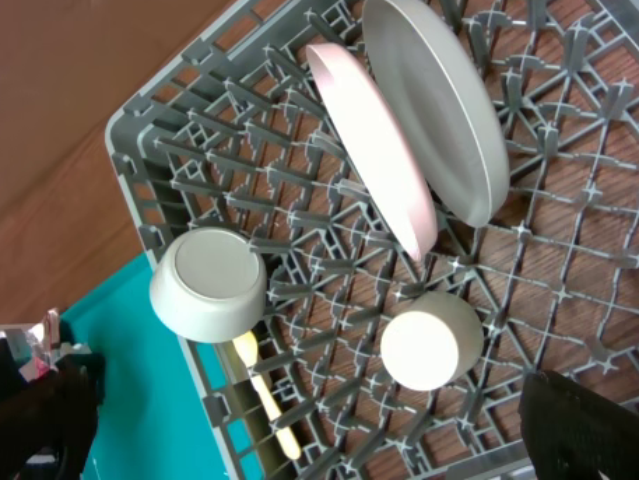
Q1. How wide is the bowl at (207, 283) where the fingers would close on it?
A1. 109mm.

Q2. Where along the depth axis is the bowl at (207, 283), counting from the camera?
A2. 418mm.

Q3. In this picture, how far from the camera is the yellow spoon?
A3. 473mm.

